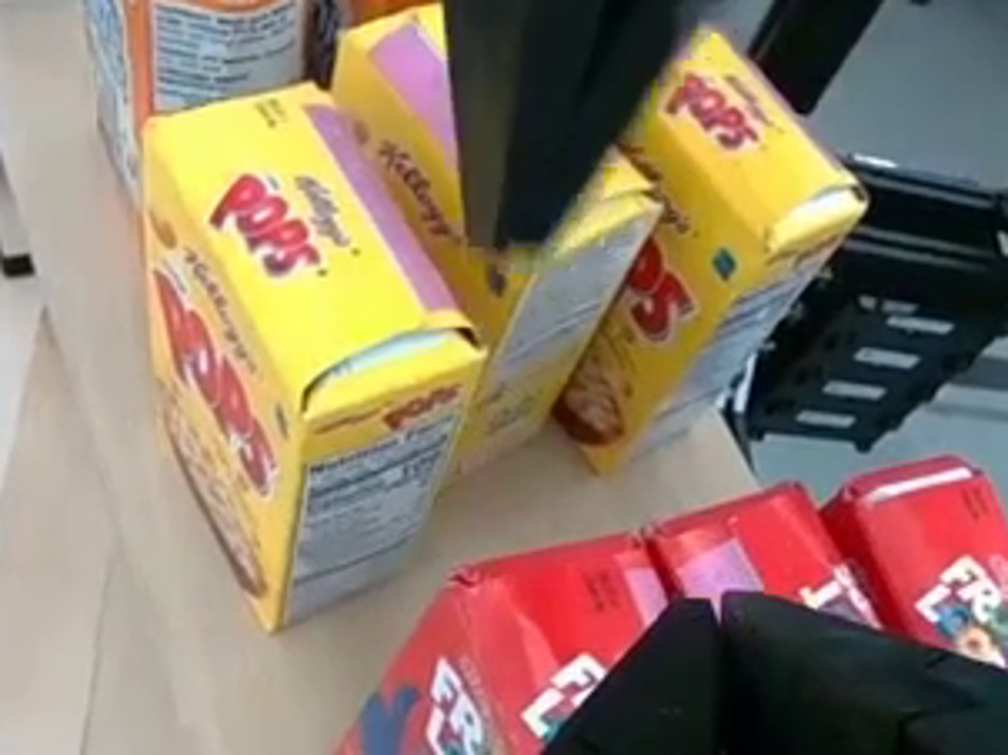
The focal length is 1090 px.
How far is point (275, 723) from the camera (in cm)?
28.5
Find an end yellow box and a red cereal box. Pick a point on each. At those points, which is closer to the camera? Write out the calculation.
End yellow box: at (318, 359), depth ≈ 20.5 cm
Red cereal box: at (919, 526), depth ≈ 22.8 cm
Depths: 20.5 < 22.8
Closer: end yellow box
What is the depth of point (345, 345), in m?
0.21
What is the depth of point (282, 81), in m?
0.27
